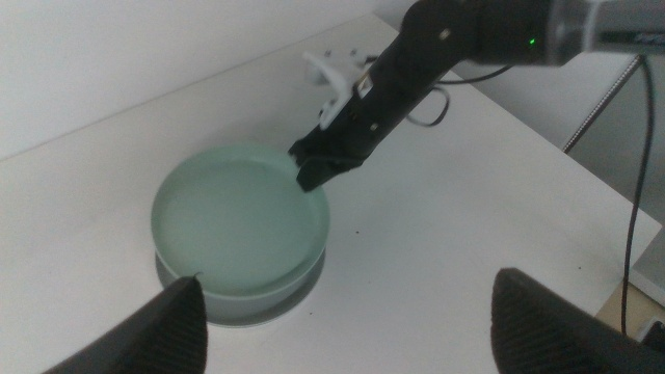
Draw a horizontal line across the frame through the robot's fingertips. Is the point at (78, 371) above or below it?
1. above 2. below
2. below

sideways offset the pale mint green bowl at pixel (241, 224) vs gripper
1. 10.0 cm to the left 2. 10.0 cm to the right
1. 10.0 cm to the left

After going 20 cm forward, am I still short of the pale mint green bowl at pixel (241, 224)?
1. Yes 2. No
1. Yes

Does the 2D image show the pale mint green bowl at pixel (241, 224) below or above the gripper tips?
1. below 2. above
2. above

